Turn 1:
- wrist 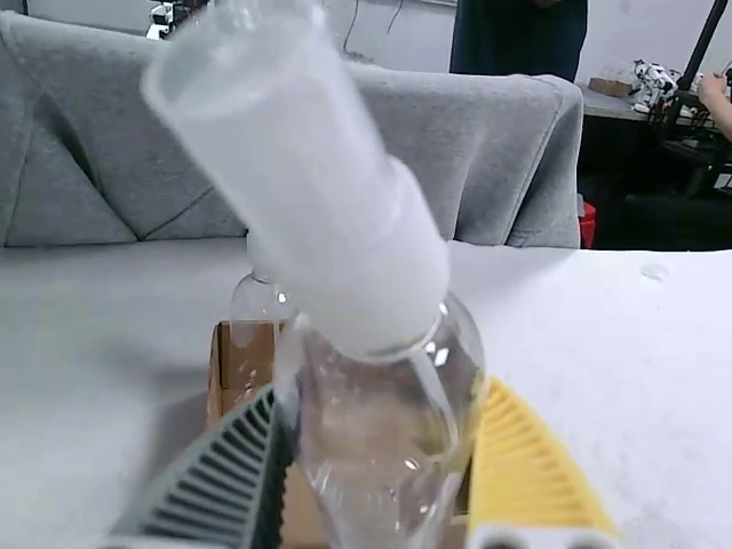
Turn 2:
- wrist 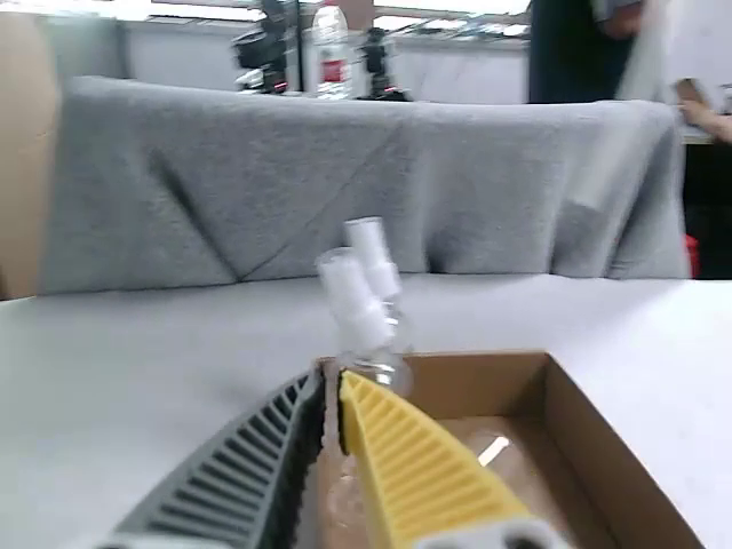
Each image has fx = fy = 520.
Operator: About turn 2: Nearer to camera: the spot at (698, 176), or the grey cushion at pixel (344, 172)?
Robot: The grey cushion at pixel (344, 172).
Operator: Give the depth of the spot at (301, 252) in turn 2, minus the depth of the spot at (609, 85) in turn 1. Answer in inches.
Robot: -66.0 inches.
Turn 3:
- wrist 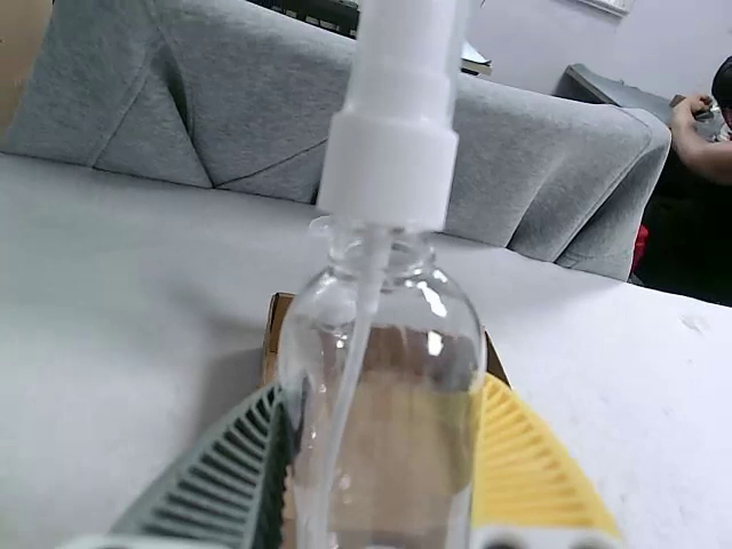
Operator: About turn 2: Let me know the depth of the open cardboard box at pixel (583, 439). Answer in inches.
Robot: 11.8 inches.
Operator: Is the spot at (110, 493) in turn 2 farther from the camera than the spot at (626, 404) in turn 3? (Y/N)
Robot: N.
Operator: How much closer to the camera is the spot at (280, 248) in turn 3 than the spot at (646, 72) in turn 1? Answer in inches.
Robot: 59.5 inches.
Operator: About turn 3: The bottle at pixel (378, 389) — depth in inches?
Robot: 3.6 inches.
